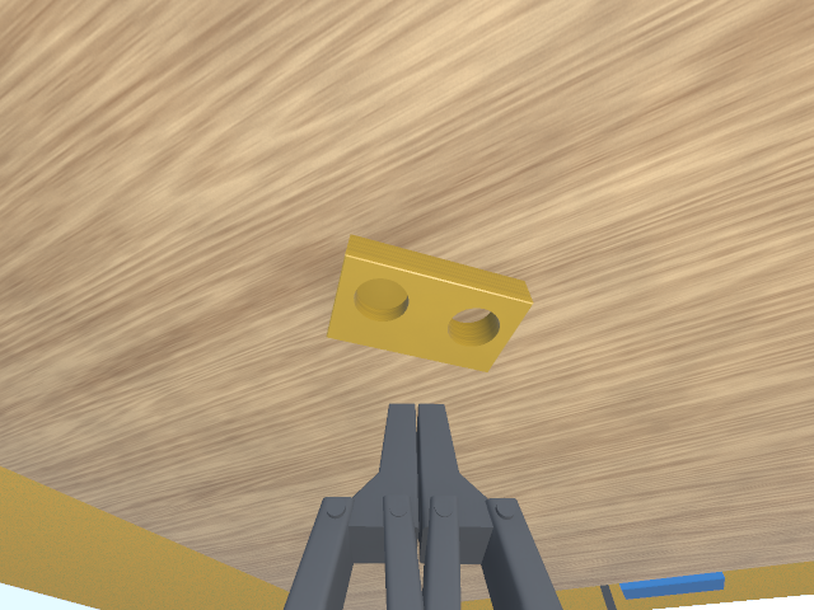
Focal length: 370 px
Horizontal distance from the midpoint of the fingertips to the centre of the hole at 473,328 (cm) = 3.0
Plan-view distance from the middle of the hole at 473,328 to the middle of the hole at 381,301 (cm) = 4.7
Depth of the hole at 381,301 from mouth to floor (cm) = 0.9
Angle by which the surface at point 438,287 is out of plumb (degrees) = 89
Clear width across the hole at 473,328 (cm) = 2.5
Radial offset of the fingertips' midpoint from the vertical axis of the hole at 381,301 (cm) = 1.6
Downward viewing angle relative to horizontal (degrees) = 51
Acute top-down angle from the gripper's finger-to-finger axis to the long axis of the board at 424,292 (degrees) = 15
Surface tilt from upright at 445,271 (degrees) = 0
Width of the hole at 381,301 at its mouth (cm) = 2.5
